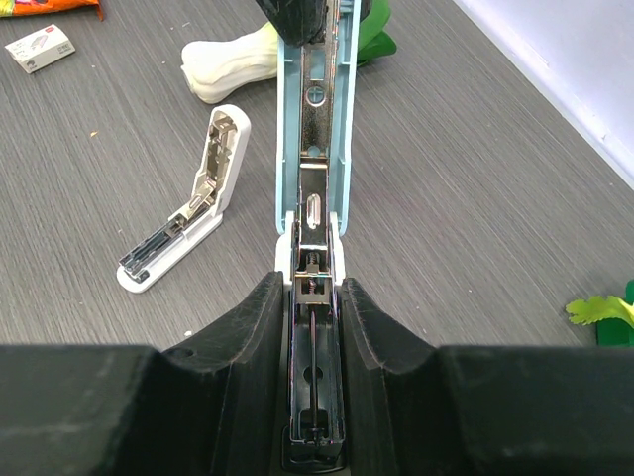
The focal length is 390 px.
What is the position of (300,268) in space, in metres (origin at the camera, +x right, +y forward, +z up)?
(-0.007, 0.143, -0.011)

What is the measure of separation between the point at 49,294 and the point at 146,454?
348mm

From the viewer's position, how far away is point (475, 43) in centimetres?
52.5

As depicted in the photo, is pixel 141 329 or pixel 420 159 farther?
pixel 420 159

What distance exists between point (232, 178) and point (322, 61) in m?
0.198

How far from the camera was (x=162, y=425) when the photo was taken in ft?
0.137

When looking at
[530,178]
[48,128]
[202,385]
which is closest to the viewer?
[202,385]

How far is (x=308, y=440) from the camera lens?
0.107 metres

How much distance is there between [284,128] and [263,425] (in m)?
0.106

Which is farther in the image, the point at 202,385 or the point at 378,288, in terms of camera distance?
the point at 378,288

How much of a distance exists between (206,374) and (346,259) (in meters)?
0.325

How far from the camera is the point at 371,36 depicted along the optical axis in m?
0.416

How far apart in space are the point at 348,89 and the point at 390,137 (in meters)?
0.302

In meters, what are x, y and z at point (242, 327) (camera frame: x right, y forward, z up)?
(-0.018, 0.092, -0.021)

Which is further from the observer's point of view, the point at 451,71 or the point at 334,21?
the point at 451,71

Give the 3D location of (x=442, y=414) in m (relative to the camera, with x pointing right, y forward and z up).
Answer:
(0.013, 0.039, -0.018)

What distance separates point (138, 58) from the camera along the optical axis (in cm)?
43.1

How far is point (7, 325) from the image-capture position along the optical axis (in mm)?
304

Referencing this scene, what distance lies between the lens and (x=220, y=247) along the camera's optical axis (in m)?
0.355

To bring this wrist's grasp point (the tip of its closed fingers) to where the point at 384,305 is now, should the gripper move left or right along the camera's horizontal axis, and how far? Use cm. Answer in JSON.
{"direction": "right", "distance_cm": 6.3}

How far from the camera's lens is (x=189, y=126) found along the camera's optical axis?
0.404 meters

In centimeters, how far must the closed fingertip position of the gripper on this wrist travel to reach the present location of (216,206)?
20.9

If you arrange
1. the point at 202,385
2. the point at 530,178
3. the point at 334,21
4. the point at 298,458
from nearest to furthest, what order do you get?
the point at 202,385, the point at 298,458, the point at 334,21, the point at 530,178

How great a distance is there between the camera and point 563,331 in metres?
0.370

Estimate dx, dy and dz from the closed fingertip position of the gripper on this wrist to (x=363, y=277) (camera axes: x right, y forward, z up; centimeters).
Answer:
(4.4, 21.4, -1.9)

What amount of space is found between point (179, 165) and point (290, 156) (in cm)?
26.5

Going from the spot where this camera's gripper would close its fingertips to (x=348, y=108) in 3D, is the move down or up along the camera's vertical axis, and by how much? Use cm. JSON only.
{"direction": "up", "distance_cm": 6.7}
